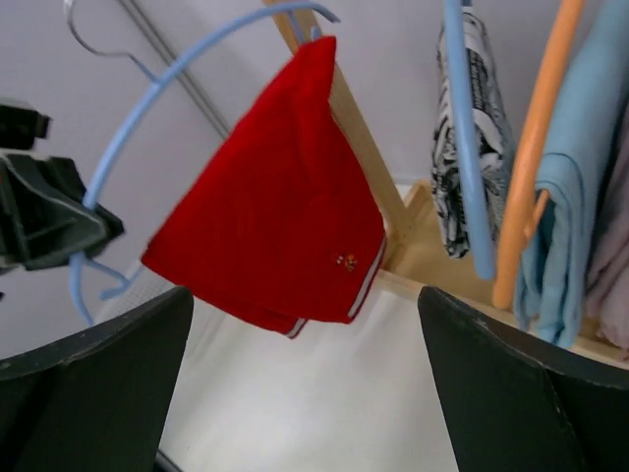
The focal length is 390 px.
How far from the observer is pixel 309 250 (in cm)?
46.6

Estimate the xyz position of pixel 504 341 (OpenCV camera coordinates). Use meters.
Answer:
(0.045, 0.024, 0.091)

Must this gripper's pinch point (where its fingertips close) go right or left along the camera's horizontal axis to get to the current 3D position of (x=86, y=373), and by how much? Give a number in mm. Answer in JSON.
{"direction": "left", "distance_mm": 44}

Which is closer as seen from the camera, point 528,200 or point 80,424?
point 80,424

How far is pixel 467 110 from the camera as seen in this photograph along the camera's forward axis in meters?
0.211

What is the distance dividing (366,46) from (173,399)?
0.765 metres

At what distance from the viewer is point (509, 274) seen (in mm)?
201

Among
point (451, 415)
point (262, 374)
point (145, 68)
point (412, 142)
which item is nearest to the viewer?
point (451, 415)

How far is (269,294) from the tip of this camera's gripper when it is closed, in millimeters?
305

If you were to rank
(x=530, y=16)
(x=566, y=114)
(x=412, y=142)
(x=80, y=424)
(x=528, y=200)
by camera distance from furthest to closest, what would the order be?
(x=412, y=142) → (x=530, y=16) → (x=566, y=114) → (x=528, y=200) → (x=80, y=424)

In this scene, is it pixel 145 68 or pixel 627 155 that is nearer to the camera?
pixel 627 155

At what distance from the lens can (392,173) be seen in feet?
2.954

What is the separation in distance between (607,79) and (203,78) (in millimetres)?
883

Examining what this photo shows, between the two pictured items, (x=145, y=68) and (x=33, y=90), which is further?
(x=145, y=68)

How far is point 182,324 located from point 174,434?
0.715 metres

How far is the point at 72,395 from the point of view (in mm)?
74

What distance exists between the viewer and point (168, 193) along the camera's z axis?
1.003 meters

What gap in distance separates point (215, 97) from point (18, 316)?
672 millimetres

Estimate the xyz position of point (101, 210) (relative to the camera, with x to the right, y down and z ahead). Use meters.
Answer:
(-0.179, -0.024, 0.321)

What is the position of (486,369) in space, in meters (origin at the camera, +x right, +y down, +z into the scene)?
(0.042, 0.032, 0.093)

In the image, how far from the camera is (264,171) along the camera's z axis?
0.396 m

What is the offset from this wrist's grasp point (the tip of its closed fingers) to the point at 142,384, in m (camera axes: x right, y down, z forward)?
(-0.043, 0.020, -0.044)

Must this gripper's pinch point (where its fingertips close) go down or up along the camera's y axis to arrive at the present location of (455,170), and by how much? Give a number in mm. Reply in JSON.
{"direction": "up", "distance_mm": 76}

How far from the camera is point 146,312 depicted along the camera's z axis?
0.110 meters

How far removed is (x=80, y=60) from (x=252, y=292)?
69.6 cm

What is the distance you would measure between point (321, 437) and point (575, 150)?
535 mm

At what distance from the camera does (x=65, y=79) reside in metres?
0.773
